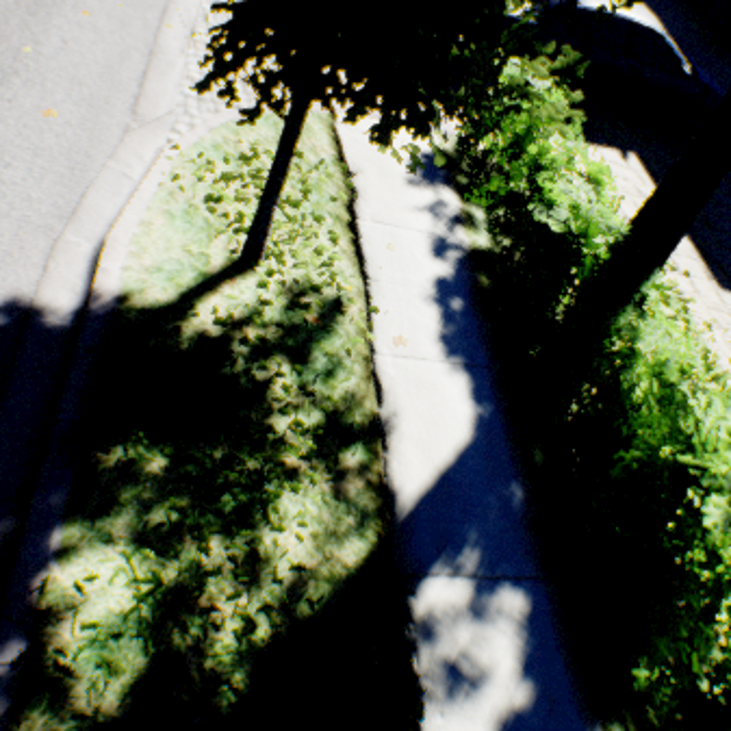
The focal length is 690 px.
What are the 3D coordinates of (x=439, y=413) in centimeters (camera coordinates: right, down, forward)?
(59, 34, 551)

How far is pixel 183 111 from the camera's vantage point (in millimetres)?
7028

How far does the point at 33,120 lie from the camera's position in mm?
6254

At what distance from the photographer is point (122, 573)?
4.14 meters

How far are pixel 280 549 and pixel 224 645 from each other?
0.60m

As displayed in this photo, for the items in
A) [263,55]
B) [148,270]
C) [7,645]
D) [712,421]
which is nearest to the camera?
[7,645]

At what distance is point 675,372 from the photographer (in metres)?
5.05

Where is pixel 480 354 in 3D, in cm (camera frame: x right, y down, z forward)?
(102, -12, 606)

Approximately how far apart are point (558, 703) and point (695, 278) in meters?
5.69

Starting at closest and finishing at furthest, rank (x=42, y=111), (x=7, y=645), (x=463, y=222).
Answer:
(x=7, y=645) → (x=42, y=111) → (x=463, y=222)

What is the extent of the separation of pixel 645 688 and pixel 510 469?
5.39 ft

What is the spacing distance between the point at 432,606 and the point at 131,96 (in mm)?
5550

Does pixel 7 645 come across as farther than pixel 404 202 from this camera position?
No

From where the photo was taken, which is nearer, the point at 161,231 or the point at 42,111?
the point at 161,231

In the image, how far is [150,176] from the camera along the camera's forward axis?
6147mm

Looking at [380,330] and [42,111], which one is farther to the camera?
[42,111]

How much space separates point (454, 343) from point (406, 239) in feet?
4.30

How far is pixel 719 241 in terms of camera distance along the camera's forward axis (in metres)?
9.07

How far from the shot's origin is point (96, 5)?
7774 mm

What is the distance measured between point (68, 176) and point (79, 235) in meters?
0.69

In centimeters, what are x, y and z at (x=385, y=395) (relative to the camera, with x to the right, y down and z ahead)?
(17, 20, 545)

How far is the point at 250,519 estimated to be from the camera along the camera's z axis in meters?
4.47

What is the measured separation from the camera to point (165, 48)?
7.66m
